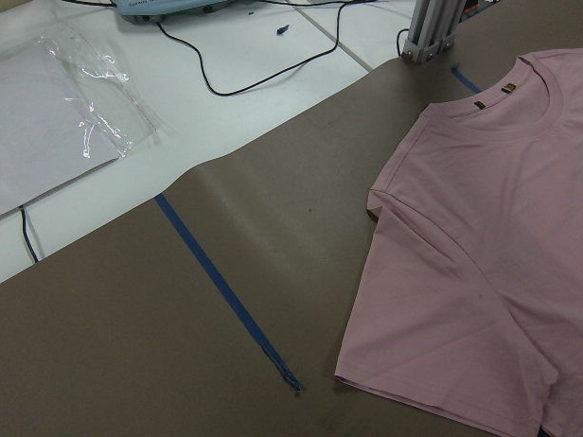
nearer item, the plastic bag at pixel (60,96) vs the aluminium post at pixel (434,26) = aluminium post
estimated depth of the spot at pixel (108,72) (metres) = 0.73
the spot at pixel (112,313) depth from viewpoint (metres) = 0.42
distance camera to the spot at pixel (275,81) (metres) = 0.72
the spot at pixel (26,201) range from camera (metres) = 0.61
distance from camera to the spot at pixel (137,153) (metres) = 0.65
